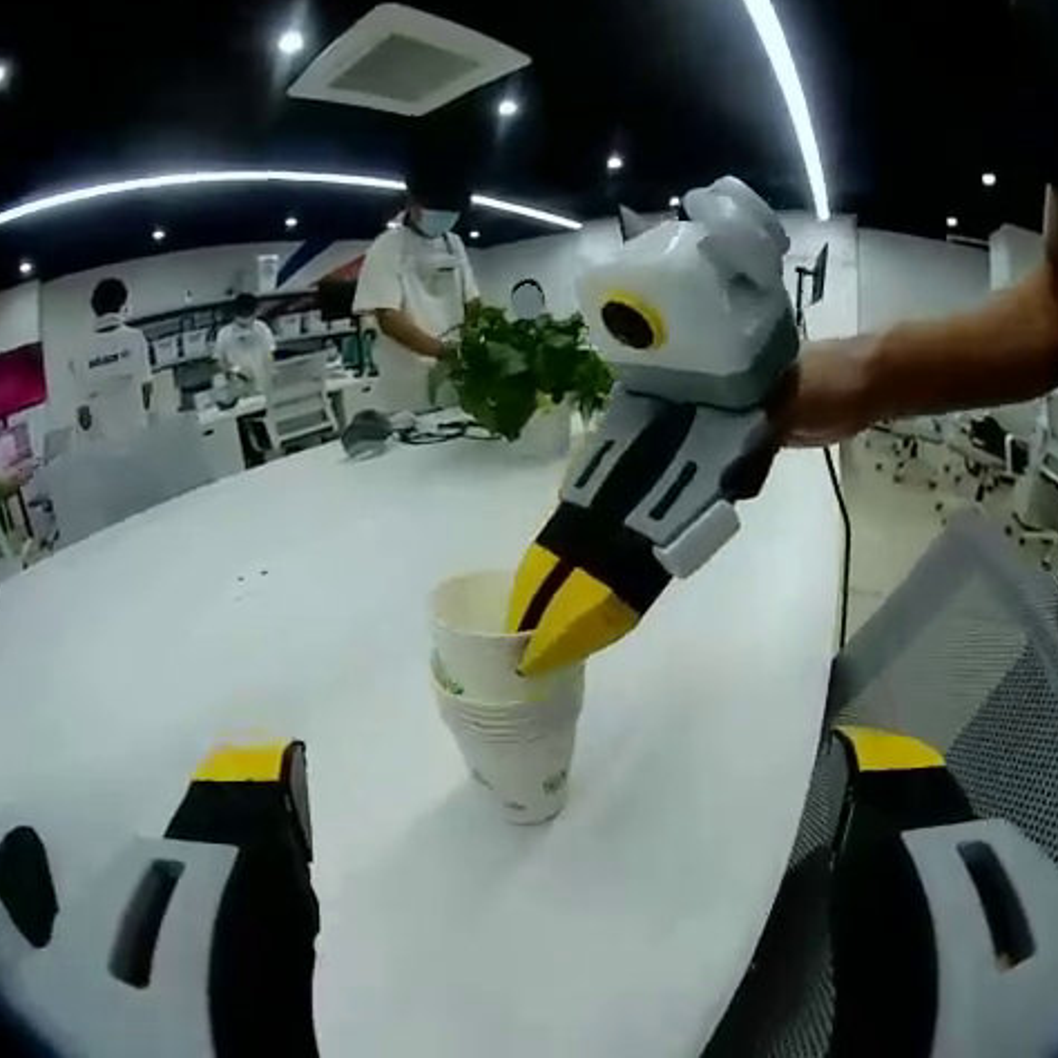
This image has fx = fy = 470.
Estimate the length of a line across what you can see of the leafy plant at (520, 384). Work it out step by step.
Physical size ≈ 23.0 cm
Edges: (514, 439), (529, 319)
Size in pixels = √((529 - 514)² + (439 - 319)²) = 121 px
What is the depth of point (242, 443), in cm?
255.7
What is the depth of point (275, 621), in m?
0.417
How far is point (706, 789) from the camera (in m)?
0.249
